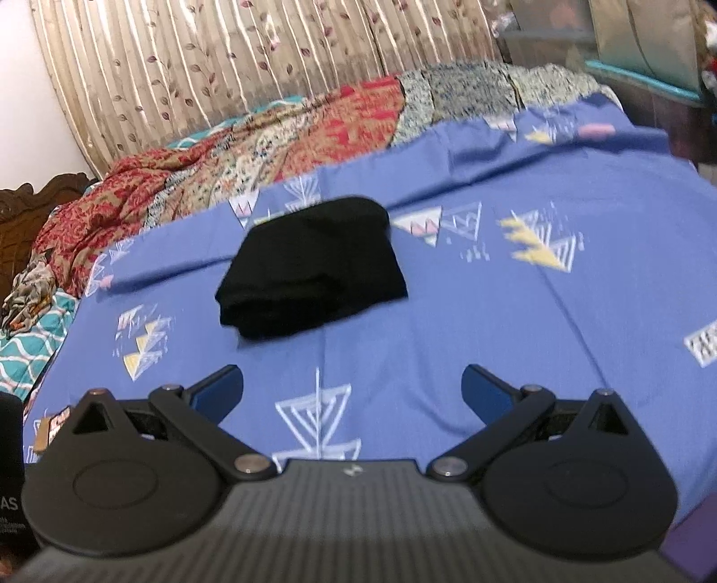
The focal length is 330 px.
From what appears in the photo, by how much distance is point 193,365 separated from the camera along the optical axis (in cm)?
40.7

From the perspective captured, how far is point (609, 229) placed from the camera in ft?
1.066

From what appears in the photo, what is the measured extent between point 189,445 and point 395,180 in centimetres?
54.6

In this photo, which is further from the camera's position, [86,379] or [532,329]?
[86,379]

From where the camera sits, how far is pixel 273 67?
111.0 cm

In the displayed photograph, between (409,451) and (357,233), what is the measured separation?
0.820 ft

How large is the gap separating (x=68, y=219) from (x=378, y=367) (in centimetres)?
117.2

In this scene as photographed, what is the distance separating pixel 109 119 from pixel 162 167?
0.569 meters

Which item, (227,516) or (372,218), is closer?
(227,516)

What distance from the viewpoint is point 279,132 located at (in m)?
0.807

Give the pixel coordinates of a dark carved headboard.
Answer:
[32,215]

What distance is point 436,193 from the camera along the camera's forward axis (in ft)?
1.725

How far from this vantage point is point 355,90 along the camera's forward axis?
2.897ft

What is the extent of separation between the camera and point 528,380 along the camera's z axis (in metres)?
0.239

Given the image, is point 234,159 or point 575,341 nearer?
point 575,341

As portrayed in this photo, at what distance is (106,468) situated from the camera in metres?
0.044

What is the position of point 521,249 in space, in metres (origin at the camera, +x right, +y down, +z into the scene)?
(0.204, -0.047, 0.362)

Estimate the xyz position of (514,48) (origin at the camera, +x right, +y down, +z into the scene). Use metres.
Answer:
(0.630, -0.927, 0.929)
